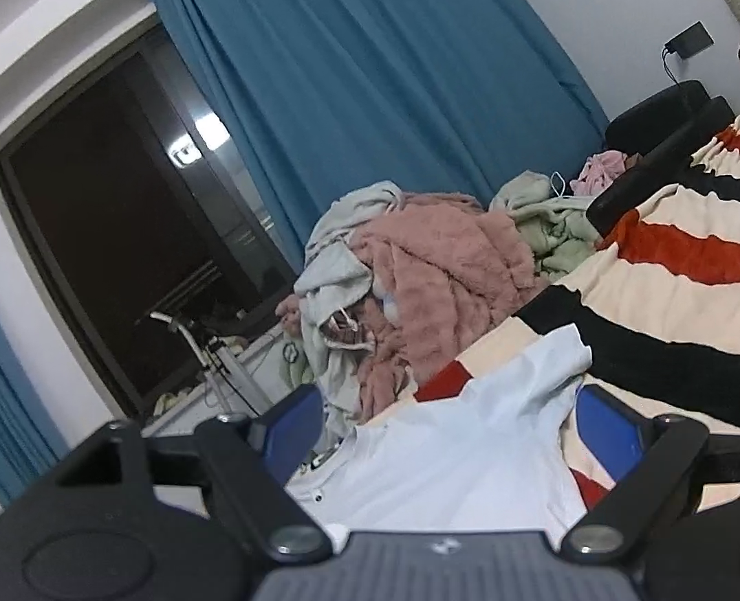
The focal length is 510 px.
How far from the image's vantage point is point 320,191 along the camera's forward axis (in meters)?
1.860

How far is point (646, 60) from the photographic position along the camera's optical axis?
1.551 metres

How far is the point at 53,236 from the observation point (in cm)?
189.3

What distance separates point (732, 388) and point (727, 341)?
0.077 m

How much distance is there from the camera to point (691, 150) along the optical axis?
124.2cm

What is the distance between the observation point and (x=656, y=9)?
1.348 meters

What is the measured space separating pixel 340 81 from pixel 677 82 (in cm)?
129.0

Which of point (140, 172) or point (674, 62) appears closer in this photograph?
point (674, 62)

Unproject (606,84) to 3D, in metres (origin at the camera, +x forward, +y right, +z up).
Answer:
(1.844, 0.973, 0.916)

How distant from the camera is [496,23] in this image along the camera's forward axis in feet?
6.321

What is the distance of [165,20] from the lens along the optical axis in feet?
5.886

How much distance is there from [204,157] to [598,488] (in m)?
1.996

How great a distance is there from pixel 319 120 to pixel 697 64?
140.8 cm

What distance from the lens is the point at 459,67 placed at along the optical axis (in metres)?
1.917

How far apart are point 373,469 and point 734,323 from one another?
1.599 ft

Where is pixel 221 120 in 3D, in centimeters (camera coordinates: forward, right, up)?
(182.8, -58.8, 67.8)

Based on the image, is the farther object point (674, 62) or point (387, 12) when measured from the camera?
point (387, 12)

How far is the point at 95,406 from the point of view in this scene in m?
1.838

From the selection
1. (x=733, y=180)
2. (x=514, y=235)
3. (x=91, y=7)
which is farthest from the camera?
(x=91, y=7)

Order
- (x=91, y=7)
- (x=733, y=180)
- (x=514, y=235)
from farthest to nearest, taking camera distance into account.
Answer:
(x=91, y=7), (x=514, y=235), (x=733, y=180)

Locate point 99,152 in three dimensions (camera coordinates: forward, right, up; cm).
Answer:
(193.4, -119.9, 61.0)

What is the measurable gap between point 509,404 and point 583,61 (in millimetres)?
1881
